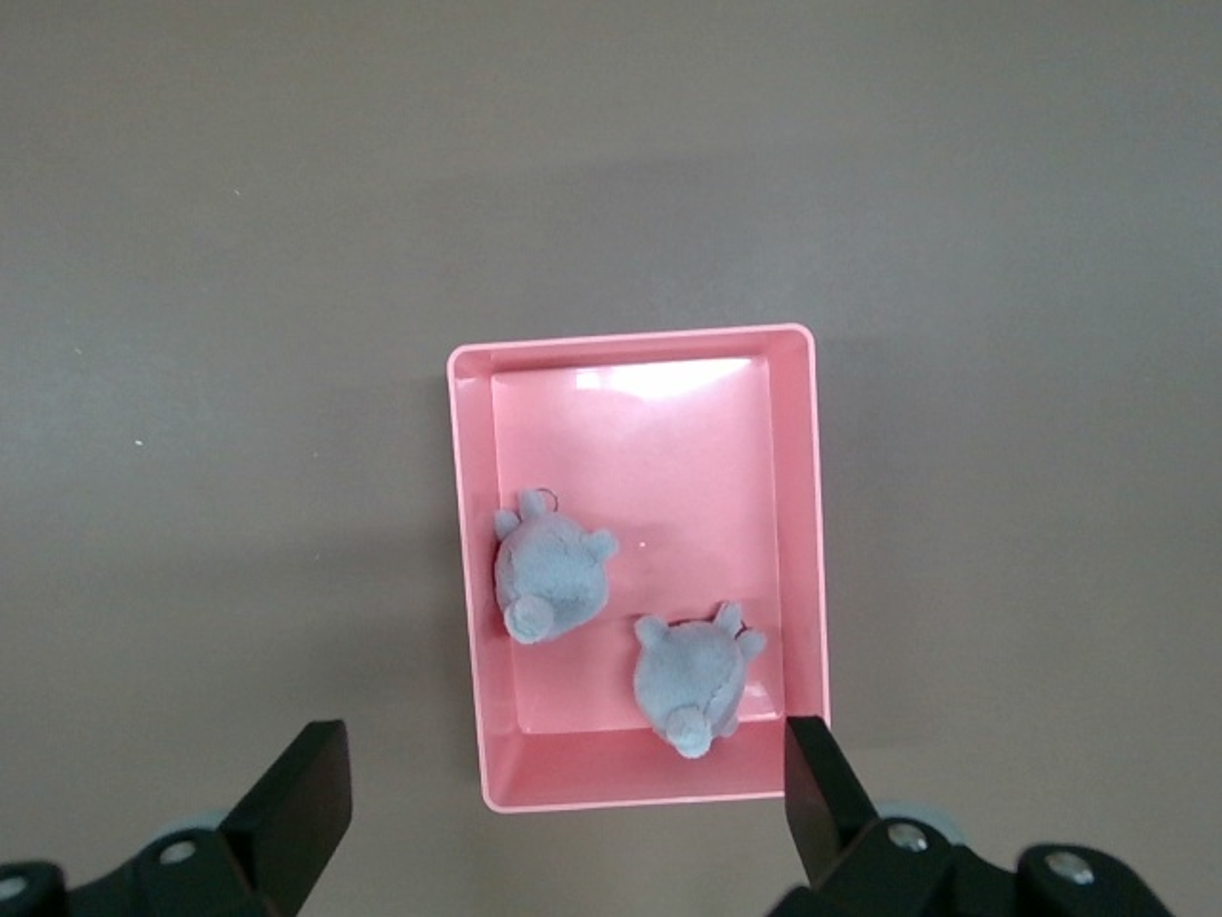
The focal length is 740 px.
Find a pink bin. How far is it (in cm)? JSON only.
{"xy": [673, 440], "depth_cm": 58.6}
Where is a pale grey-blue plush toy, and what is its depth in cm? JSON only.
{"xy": [548, 562], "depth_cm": 52.3}
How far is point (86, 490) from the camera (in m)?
0.59
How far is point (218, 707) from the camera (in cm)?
60.7
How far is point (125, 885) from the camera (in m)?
0.10
